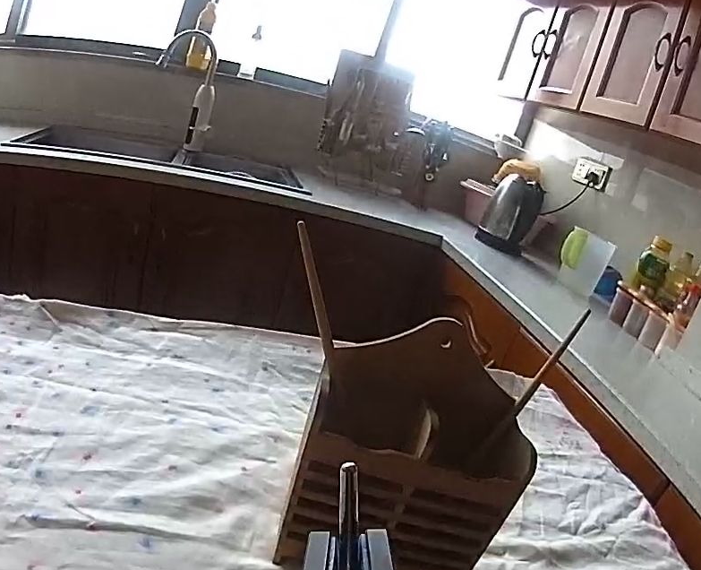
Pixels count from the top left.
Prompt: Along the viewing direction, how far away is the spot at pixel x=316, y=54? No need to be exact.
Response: 191cm or so.

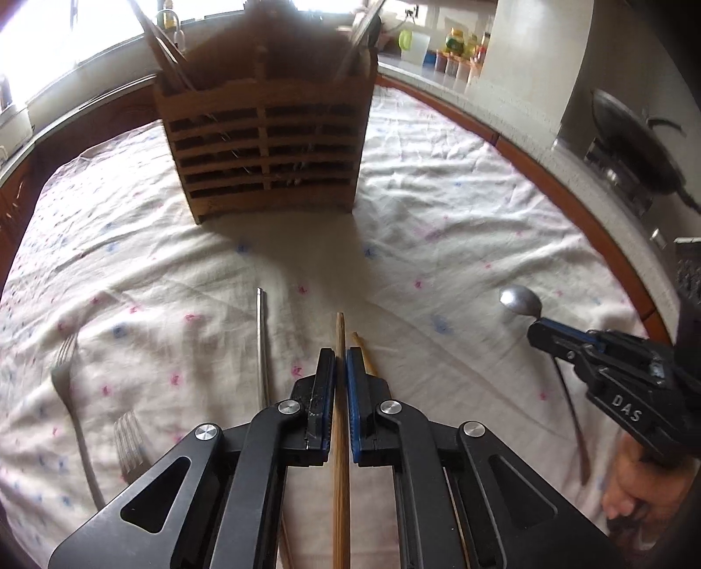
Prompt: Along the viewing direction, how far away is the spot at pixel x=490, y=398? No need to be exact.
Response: 14cm or so.

